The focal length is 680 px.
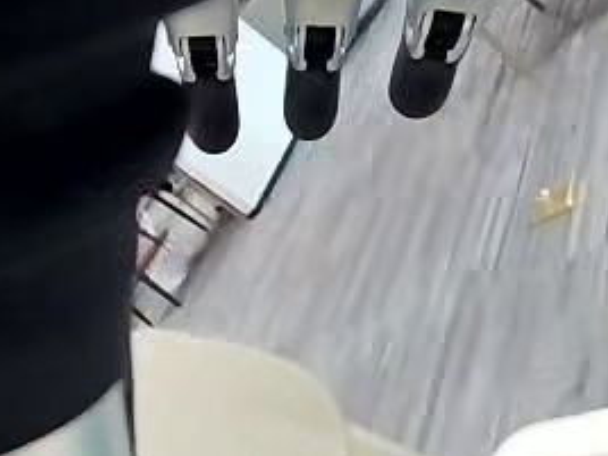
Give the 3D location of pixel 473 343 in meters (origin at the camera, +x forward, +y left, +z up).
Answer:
(1.424, -0.341, -0.235)

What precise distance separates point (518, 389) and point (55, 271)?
1.270 m

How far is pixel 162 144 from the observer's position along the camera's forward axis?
6.3cm

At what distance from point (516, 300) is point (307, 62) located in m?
1.302

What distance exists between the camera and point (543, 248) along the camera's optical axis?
140.9 centimetres

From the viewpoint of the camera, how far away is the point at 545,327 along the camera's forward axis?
127.2 cm

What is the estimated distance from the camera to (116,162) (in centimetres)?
6.0

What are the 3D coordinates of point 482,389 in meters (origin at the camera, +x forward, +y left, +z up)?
(1.318, -0.331, -0.301)

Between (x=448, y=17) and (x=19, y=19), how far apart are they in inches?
4.04

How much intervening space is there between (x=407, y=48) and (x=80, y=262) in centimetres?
11.2

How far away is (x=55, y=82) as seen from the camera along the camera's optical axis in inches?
2.12

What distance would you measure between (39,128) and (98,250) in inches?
0.52

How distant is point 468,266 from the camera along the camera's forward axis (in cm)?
161.2

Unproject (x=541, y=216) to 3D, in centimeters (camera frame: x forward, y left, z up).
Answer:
(148.4, -50.3, 2.4)

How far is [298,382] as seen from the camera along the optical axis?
446 mm

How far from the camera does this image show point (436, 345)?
152.8 centimetres

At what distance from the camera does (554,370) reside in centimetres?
118.4
